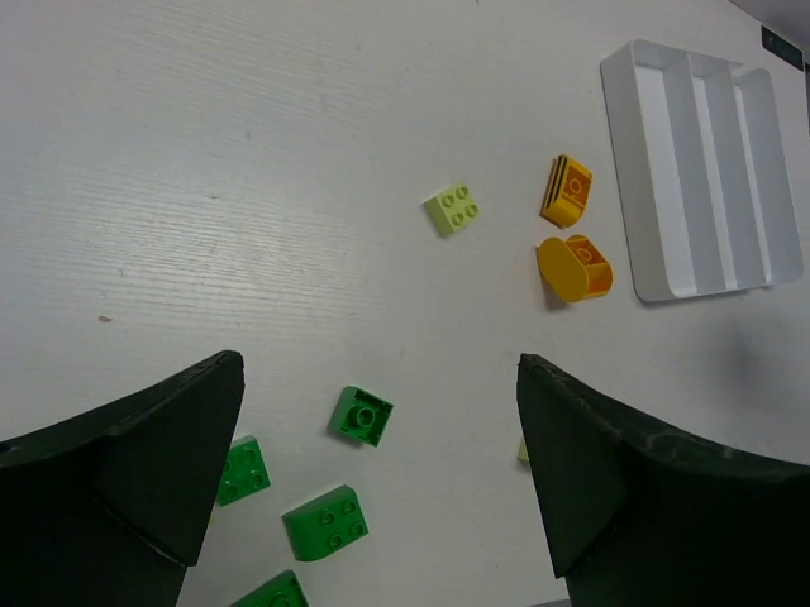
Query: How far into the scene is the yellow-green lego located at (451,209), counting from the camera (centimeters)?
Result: Looks like 38.9 cm.
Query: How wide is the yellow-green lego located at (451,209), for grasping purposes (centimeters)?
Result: 3.7 cm
